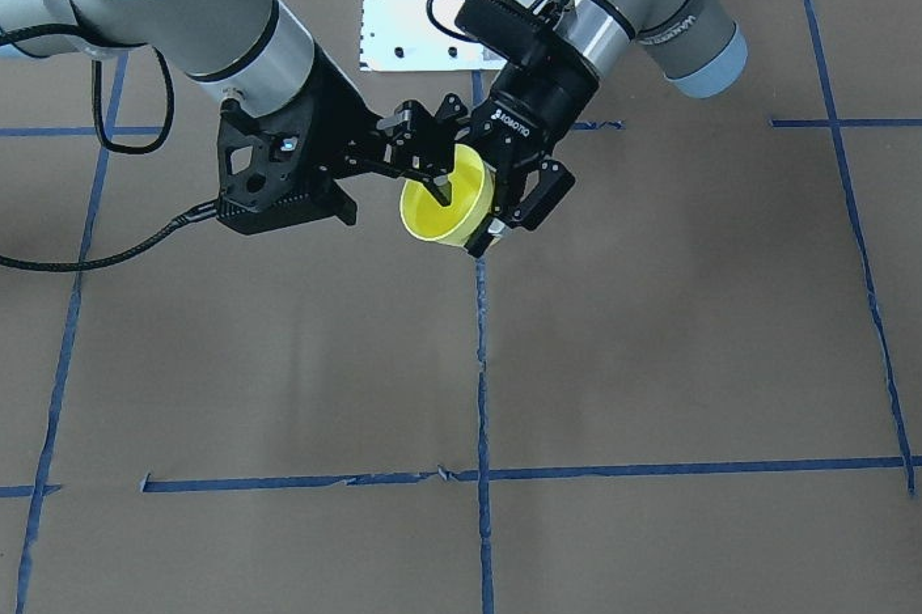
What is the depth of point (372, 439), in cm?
84.6
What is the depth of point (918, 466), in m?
0.856
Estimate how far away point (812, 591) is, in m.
0.808
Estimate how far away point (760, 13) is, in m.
1.081
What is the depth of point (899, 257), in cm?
96.0
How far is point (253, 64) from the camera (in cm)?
54.5
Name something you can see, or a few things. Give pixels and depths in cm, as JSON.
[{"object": "yellow plastic cup", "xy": [470, 176], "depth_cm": 76.8}]
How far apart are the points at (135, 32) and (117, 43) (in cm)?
2.8
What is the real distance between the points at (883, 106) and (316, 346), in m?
0.685
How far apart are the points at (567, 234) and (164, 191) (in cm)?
42.5
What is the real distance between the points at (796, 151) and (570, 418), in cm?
41.3
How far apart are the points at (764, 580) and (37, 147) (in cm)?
86.5
